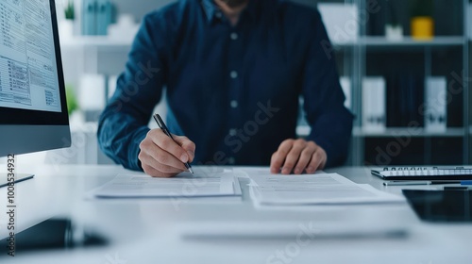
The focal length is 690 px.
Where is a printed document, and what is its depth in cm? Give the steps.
Position in the image: (313, 189)
Endpoints: (249, 188), (402, 197)
Size in pixels = sqrt((402 - 249)^2 + (197 - 188)^2) = 153 px
Actual size: about 27.6 cm
Depth = focal length * actual size / size in pixels = 690 * 27.6 / 153 = 124.5 cm
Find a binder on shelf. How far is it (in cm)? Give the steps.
Position in the image: (405, 98)
Endpoints: (403, 126), (407, 68)
Size in pixels = sqrt((407 - 403)^2 + (126 - 68)^2) = 58 px
Actual size: about 26.6 cm
Depth = focal length * actual size / size in pixels = 690 * 26.6 / 58 = 316.4 cm
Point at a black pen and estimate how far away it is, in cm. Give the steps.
Position in the image: (169, 135)
Endpoints: (155, 114), (193, 173)
Size in pixels = sqrt((193 - 155)^2 + (173 - 114)^2) = 70 px
Actual size: about 14.6 cm
Depth = focal length * actual size / size in pixels = 690 * 14.6 / 70 = 143.9 cm
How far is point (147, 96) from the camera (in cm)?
198.5
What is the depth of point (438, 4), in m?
3.405
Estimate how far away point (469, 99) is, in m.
3.184
